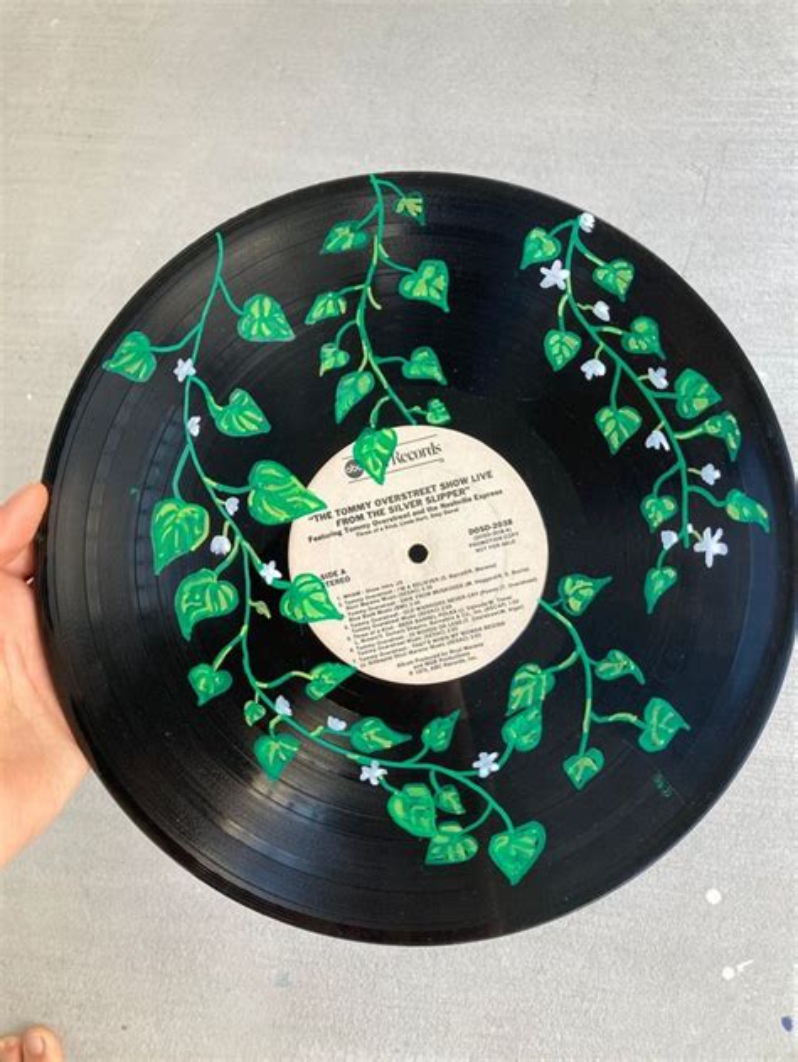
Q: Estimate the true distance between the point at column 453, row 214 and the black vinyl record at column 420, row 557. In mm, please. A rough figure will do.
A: 137 millimeters
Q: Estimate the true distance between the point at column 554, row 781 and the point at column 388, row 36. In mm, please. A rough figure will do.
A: 365 millimeters
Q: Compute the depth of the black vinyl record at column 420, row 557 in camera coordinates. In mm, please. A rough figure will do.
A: 564 millimeters
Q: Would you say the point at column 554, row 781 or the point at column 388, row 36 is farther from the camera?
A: the point at column 388, row 36
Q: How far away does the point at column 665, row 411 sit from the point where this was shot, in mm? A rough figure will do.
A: 549 millimeters
